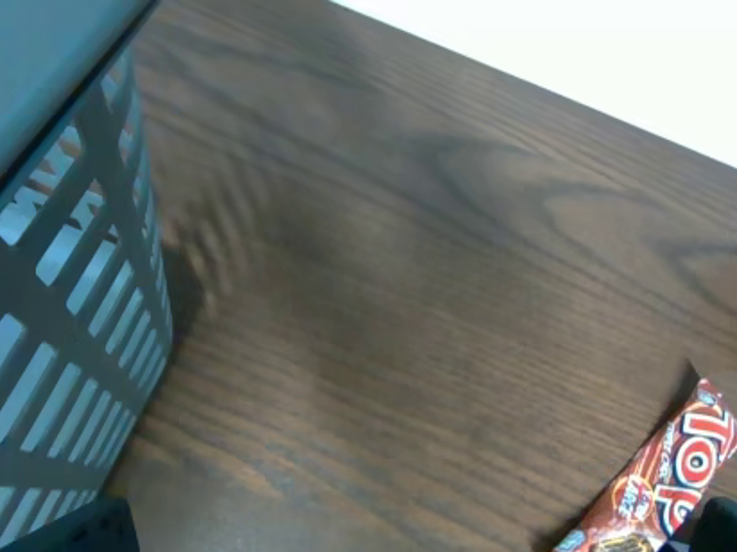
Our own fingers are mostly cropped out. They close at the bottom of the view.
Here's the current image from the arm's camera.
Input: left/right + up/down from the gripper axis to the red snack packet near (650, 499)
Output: To line the gripper up with the red snack packet near (650, 499) in its own frame, it should move 142 mm to the right and 175 mm down.
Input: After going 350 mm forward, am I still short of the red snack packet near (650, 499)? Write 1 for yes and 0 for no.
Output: 0
